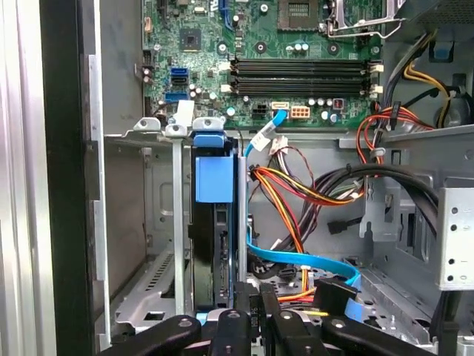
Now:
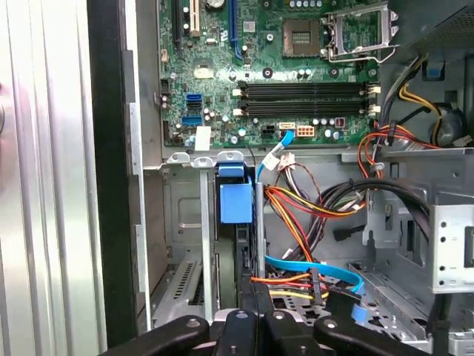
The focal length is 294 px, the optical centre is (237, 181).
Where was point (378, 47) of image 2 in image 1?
[382, 21]
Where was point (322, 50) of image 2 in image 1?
[321, 24]
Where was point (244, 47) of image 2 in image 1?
[236, 17]
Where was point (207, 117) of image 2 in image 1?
[193, 94]
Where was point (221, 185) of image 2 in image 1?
[197, 158]
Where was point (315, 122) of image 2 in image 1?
[311, 102]
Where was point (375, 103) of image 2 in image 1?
[378, 83]
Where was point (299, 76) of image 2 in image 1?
[295, 51]
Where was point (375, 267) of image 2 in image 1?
[372, 263]
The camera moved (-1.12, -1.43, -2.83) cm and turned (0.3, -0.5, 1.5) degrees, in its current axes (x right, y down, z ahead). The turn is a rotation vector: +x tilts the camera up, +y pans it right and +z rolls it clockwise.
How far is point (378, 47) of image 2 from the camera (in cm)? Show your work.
Match in image 1: (382, 21)
Lens distortion: small
With the camera's turn undone = (382, 21) rotated by (-0.3, 0.5, -1.5) degrees = (381, 19)
Disparity in y = 19 − 47 = -28 px
Pixels from centre = 19 − 181 = -162 px
Depth = (focal length × move down − pixels from centre × move ahead) / disparity = (294 × (-1.43) − (-162) × (-2.83)) / (-28) = (-420.42 − 458.46) / (-28) = -878.88 / (-28) = 31.4 cm
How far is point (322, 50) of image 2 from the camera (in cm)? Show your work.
Match in image 1: (321, 24)
Lens distortion: small
With the camera's turn undone = (321, 24) rotated by (-0.3, 0.5, -1.5) degrees = (319, 23)
Disparity in y = 23 − 50 = -27 px
Pixels from centre = 23 − 181 = -158 px
Depth = (focal length × move down − pixels from centre × move ahead) / disparity = (294 × (-1.43) − (-158) × (-2.83)) / (-27) = (-420.42 − 447.14) / (-27) = -867.56 / (-27) = 32.1 cm
